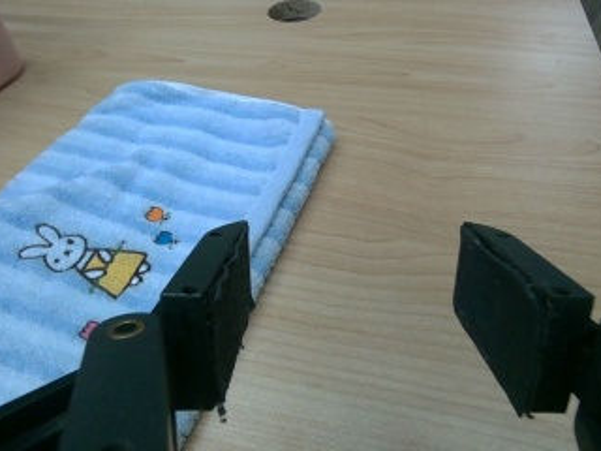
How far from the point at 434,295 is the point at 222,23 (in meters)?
0.313

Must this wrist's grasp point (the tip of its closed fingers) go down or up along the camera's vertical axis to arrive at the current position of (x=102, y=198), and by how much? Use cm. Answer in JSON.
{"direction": "up", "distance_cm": 2.0}

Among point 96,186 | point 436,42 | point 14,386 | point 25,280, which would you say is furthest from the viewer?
point 436,42

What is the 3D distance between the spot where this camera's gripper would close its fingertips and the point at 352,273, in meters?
0.075

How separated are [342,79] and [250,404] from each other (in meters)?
0.226

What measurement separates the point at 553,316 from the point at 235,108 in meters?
0.216

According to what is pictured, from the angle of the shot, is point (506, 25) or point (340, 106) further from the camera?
point (506, 25)

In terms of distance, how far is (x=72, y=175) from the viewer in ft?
0.713

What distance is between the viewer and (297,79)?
29.5 cm

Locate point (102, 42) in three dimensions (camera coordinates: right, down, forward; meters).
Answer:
(-0.172, -0.159, 0.361)

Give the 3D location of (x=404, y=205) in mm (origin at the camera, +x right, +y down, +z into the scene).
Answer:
(54, -10, 209)

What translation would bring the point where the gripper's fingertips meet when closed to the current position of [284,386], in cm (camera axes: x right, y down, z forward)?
(-2.0, 5.5, 4.3)

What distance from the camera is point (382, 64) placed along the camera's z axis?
30.1cm

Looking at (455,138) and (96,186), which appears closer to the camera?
(96,186)

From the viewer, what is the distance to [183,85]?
25.7 cm

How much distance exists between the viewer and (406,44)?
1.046 feet

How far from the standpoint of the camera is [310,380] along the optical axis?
156 millimetres

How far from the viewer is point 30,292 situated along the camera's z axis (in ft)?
0.574

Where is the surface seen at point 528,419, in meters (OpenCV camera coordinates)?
(0.080, 0.068, 0.139)

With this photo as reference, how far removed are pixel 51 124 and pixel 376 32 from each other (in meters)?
0.254

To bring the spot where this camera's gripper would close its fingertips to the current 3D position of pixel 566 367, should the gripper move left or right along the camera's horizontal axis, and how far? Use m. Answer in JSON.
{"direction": "right", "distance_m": 0.032}

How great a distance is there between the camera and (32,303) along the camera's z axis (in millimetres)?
172

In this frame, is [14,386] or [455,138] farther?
[455,138]

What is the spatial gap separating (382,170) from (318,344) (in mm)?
108

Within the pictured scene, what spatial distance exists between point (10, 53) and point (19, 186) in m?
0.171

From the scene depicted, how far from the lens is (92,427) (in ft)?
0.161

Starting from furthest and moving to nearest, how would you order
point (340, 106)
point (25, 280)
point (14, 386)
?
point (340, 106)
point (25, 280)
point (14, 386)
